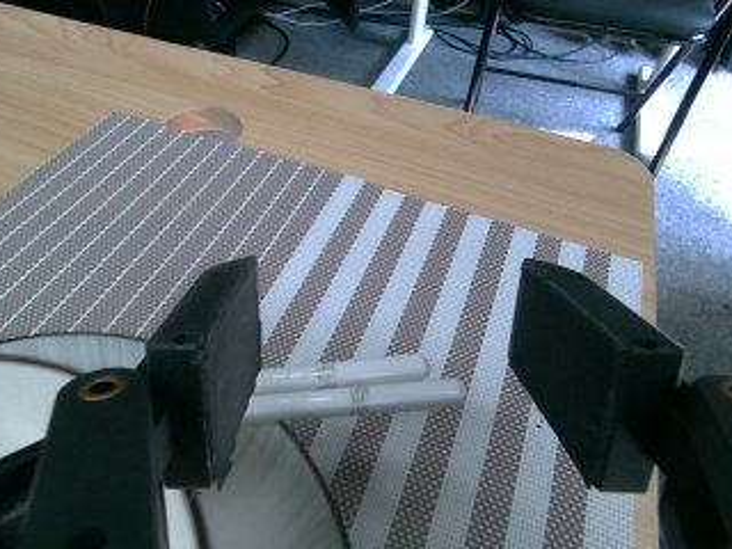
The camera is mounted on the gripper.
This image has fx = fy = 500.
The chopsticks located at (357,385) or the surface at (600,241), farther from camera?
The surface at (600,241) is farther.

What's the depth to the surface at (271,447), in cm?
Somewhere near 14.1 cm.

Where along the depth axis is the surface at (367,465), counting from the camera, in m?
Somewhere near 0.167 m.

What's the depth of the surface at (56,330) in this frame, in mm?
Roughly 191 mm.

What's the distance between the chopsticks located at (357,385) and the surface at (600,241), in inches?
About 6.3 in apart.

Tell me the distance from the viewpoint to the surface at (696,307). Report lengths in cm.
Approximately 103.8 cm.

